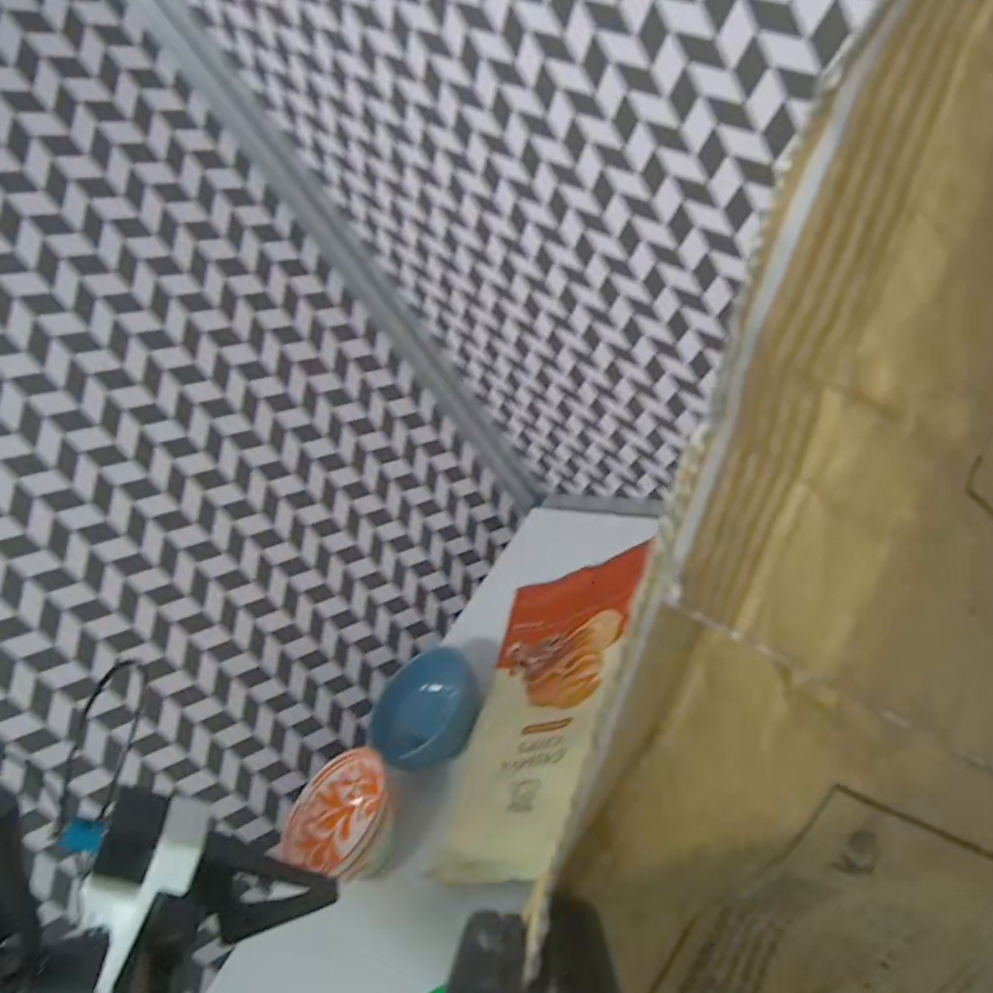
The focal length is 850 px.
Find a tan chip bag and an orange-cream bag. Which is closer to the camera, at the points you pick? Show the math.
Tan chip bag: at (867, 830), depth ~ 10.1 cm
Orange-cream bag: at (519, 766), depth ~ 66.8 cm
Depths: 10.1 < 66.8
Closer to the camera: tan chip bag
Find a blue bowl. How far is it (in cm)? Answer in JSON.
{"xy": [426, 713], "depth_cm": 77.7}
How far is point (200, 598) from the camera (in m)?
0.82
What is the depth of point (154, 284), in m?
0.79
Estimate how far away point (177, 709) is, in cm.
80.7
